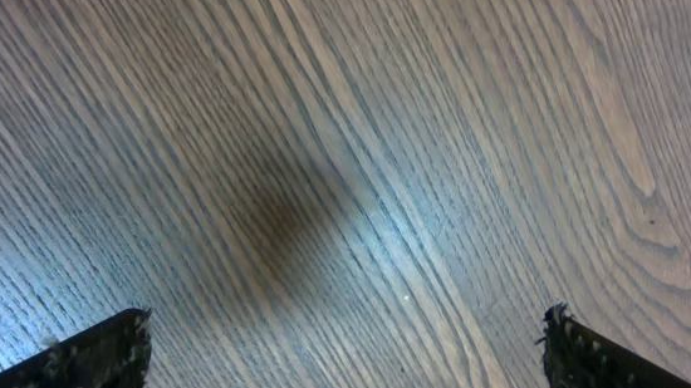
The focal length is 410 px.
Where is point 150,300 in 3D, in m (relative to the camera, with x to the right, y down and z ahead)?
(-0.075, 0.041, 0.157)

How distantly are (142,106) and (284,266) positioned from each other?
81mm

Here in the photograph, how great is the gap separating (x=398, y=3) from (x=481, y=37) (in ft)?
0.135

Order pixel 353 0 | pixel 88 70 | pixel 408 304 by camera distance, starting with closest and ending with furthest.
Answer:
pixel 88 70, pixel 353 0, pixel 408 304

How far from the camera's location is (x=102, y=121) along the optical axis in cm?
14.7

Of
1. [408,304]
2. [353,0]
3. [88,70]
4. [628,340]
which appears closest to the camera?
[88,70]

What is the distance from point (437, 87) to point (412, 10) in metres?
0.034

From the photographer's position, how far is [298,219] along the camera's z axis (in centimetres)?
16.8

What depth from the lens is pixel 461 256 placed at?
18.9 cm

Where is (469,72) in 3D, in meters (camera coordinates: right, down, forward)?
(0.055, -0.054, 0.180)

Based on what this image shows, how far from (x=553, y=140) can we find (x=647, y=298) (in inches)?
4.35

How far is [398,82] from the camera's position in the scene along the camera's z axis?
173 mm

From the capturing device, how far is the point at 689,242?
0.739 feet

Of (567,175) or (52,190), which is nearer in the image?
(52,190)

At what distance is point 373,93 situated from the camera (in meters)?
0.170

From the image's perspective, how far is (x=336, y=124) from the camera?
0.550 feet

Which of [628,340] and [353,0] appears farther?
[628,340]

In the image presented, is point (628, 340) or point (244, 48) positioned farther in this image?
point (628, 340)

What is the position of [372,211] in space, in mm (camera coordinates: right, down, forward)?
(12, 8, 176)

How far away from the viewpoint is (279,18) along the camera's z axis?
15.8 centimetres

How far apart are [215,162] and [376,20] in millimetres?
87

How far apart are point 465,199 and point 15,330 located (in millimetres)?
183

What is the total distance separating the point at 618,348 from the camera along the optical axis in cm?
7.4
